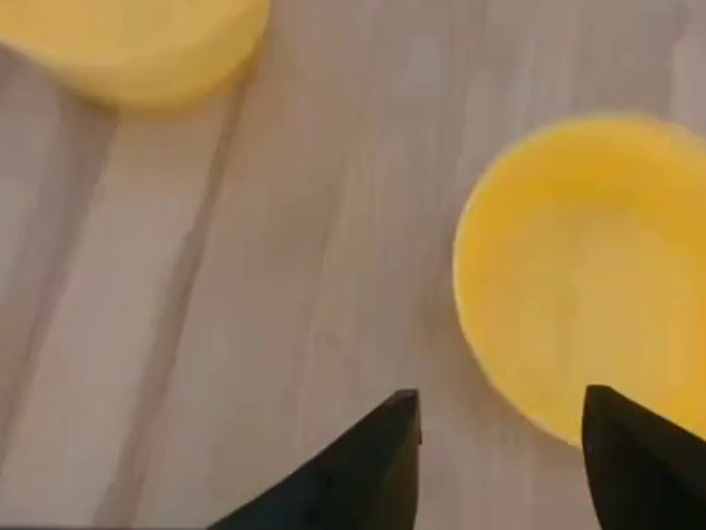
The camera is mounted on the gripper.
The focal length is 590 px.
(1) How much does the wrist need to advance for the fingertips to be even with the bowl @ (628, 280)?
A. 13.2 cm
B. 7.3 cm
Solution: A.
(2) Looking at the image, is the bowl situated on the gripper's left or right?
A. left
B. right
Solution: B.
